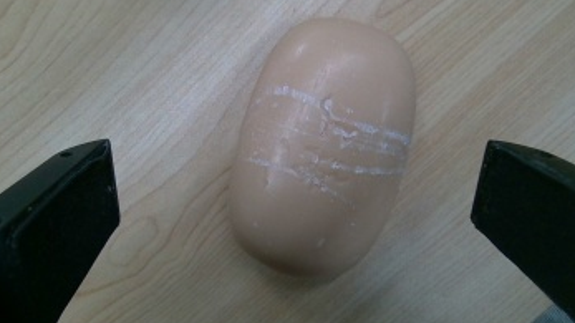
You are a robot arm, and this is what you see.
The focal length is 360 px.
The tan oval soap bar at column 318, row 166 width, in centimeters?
About 5.6 centimeters.

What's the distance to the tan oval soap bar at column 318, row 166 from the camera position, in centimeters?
I'd estimate 11.6 centimeters.

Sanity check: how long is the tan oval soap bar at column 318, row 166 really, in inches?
around 3.5 inches

